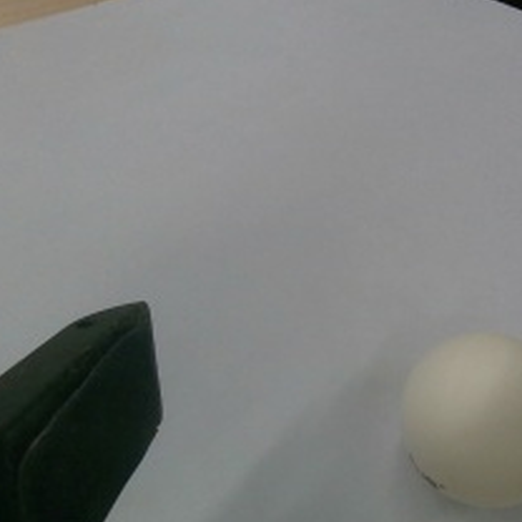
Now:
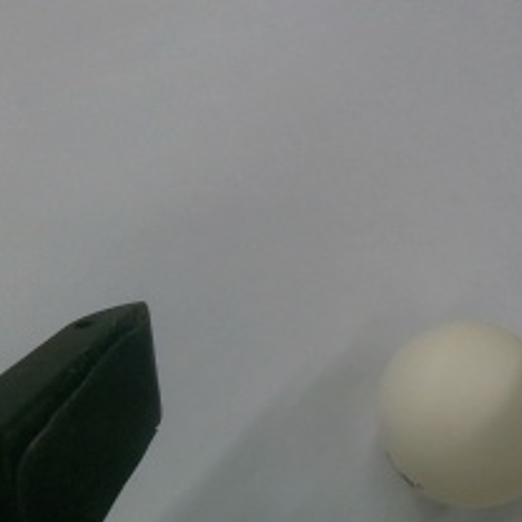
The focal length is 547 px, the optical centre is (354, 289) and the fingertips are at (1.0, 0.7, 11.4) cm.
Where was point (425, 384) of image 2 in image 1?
[444, 392]
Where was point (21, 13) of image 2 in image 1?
[56, 53]
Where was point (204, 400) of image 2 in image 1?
[233, 411]
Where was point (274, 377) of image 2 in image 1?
[300, 389]
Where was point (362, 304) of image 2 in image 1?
[382, 319]
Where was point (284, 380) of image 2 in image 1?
[310, 391]
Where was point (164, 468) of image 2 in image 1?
[197, 475]
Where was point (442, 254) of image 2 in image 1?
[458, 270]
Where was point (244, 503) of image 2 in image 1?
[274, 507]
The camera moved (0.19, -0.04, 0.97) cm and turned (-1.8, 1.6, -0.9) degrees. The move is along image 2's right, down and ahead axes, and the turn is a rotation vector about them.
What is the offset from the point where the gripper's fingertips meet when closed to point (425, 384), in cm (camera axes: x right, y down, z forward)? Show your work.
Match in image 1: (444, 392)
Lens distortion: small
With the camera's turn undone = (444, 392) rotated by (1.8, -1.6, 0.9) degrees = (426, 375)
Parallax in y = 375 - 384 = -9 px, too small to triangulate
Depth by eye ≈ 10.8 cm
Right of the camera = (x - centre x) * depth / focal length = (425 - 354) * 10.8 / 547 = 1.4 cm
Down from the camera = (y - centre y) * depth / focal length = (384 - 289) * 10.8 / 547 = 1.9 cm
Offset = (right, down, depth) - fingertips = (1.4, 1.9, 10.8) - (1.0, 0.7, 11.4) = (0.4, 1.2, -0.6) cm
Would the fingertips close on that exact spot? yes
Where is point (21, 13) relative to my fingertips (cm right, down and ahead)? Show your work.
Match in image 1: (56, 53)
Lens distortion: small, but there's too little parallax to triangulate reliably
Depth by eye ≈ 24.1 cm
Right of the camera ≈ -14.9 cm
Down from the camera ≈ -12.3 cm
Offset = (right, down, depth) - fingertips = (-14.9, -12.3, 24.1) - (1.0, 0.7, 11.4) = (-15.9, -13.0, 12.7) cm
Would the fingertips close on that exact spot? no
